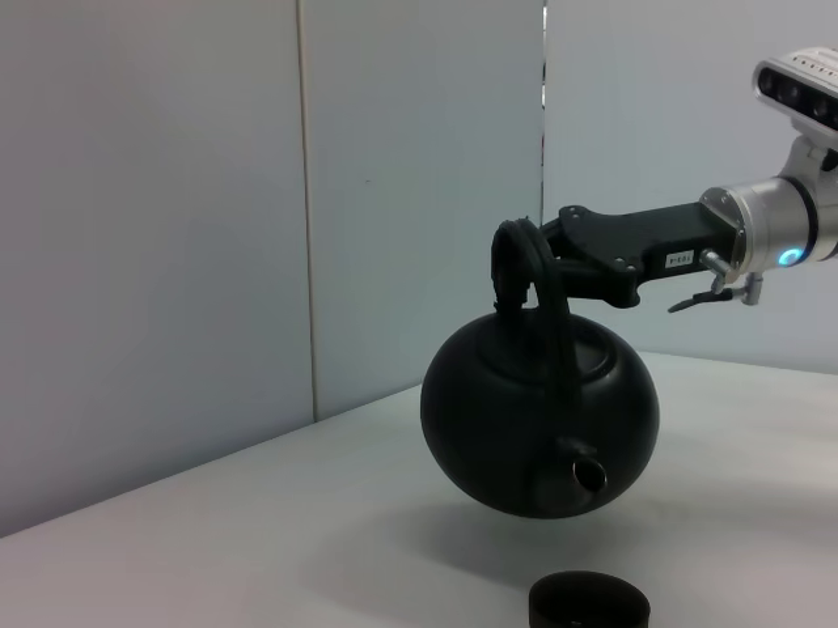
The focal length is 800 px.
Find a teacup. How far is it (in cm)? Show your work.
Location: (588, 602)
Edges: (529, 599), (647, 599)
Size in the image = 647 - 529 = 118 px
Real size ≈ 5.2 cm
Depth = focal length * real size / size in the image = 800 * 5.2 / 118 = 35.3 cm
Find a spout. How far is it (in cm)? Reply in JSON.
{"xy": [580, 469], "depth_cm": 36.3}
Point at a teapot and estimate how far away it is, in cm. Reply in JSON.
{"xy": [540, 419], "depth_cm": 37.6}
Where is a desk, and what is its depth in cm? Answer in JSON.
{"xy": [262, 523], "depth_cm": 50.4}
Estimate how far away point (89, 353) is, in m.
0.54
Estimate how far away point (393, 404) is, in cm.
75.9
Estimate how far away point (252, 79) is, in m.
0.62
